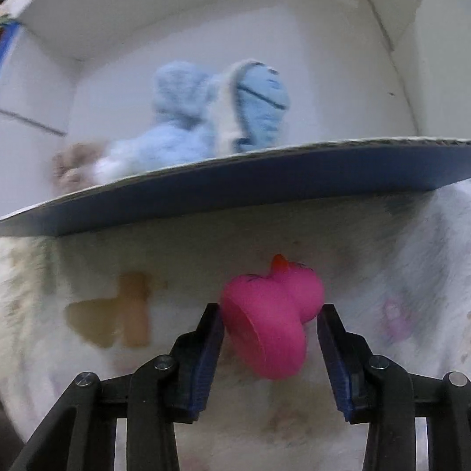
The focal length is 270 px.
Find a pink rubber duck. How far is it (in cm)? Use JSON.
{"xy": [265, 312], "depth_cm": 9.0}
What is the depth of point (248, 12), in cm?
17.1
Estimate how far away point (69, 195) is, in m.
0.062
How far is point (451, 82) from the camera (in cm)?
9.8
